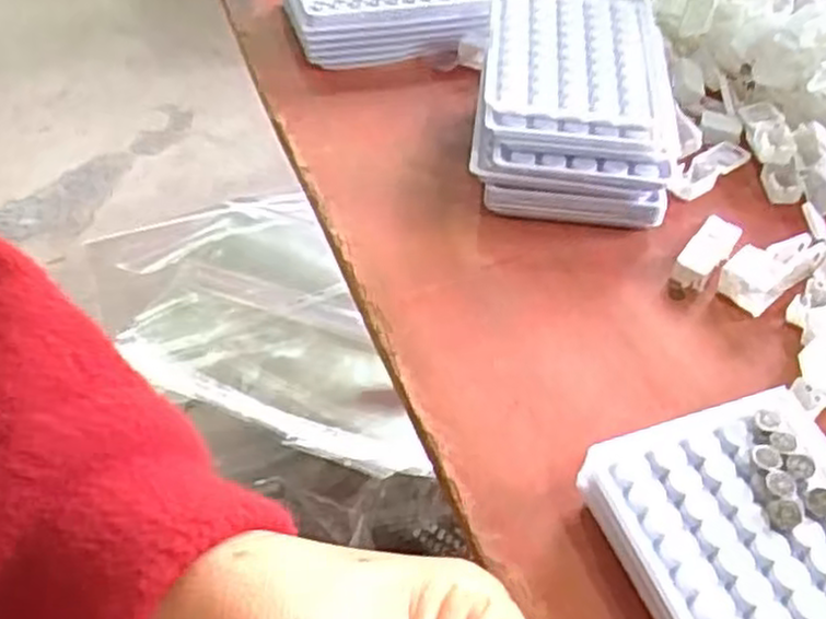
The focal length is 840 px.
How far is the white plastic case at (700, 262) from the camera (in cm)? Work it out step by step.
Edges: (731, 223), (673, 299)
Actual size ≈ 4.9 cm
Size in the image = √((731 - 673)² + (299 - 223)²) = 96 px
Distance from the camera = focal length · actual size / size in the image = 840 · 4.9 / 96 = 42.9 cm
